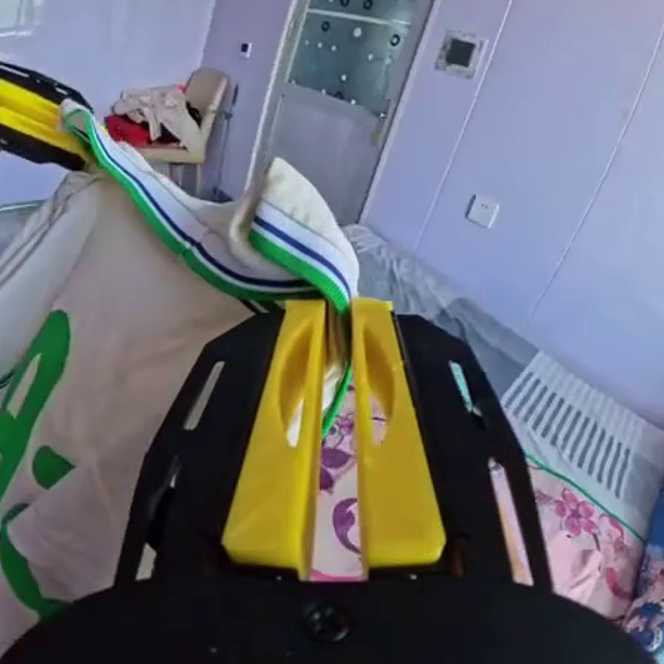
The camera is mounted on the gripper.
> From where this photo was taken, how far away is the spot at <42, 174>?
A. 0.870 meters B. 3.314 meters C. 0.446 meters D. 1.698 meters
D
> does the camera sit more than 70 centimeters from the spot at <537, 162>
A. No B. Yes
B
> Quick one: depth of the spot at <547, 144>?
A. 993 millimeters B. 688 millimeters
A
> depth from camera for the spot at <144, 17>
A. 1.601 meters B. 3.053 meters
A
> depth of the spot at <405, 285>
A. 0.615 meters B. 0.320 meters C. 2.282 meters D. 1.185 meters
D
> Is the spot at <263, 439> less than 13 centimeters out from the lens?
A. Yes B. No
A
